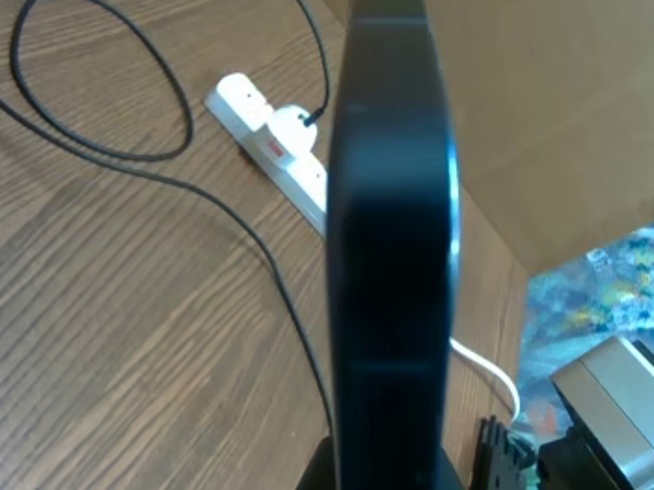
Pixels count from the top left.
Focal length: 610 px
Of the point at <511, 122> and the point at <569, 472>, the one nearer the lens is the point at <569, 472>.
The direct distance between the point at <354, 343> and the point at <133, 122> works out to 20.8 inches.
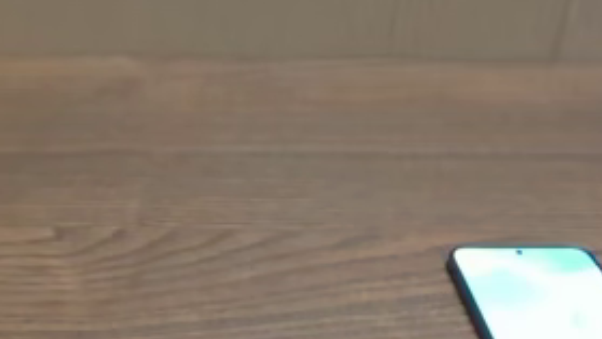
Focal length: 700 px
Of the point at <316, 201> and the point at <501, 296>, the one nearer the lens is the point at <501, 296>.
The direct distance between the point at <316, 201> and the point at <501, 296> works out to 4.6 inches.
